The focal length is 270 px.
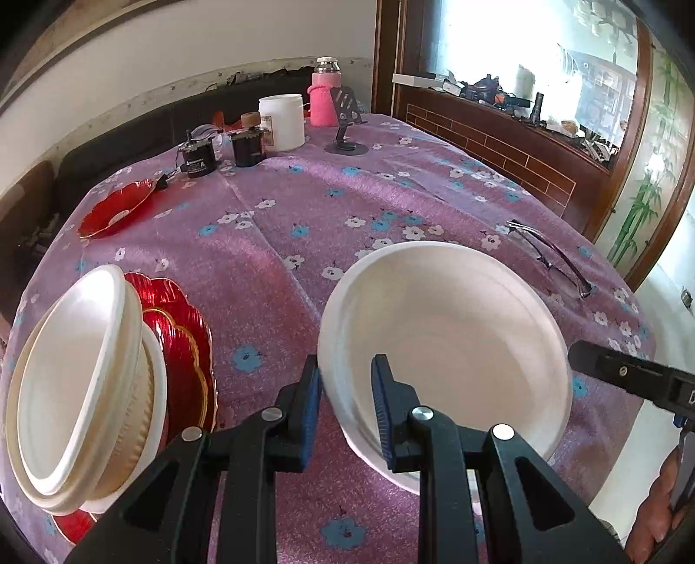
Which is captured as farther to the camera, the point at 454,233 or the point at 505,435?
the point at 454,233

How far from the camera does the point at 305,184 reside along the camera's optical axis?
13.55 inches

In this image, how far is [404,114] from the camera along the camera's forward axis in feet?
4.083

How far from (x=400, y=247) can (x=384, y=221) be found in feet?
0.453

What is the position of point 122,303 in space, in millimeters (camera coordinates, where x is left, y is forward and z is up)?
(92, 81, -4)

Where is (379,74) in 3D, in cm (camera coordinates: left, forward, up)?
(-20.9, 127.1, 138.8)

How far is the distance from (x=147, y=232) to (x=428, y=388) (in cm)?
36.3

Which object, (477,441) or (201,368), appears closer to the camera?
(477,441)

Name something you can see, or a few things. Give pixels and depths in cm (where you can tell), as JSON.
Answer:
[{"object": "pink bottle", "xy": [326, 93]}, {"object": "phone stand", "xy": [344, 122], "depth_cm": 40.5}, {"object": "white foam bowl", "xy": [448, 347], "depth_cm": 16.5}, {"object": "white jar", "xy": [282, 122], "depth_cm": 40.2}]

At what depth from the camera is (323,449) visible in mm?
136

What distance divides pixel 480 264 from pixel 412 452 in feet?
0.457

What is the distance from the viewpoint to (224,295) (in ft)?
0.692

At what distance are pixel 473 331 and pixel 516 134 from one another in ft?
3.273

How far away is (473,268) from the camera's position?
0.550 ft

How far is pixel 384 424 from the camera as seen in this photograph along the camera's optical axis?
8.0cm

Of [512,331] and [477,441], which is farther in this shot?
[512,331]

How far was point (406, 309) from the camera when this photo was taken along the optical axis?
0.541 feet

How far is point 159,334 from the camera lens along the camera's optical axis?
0.148 meters
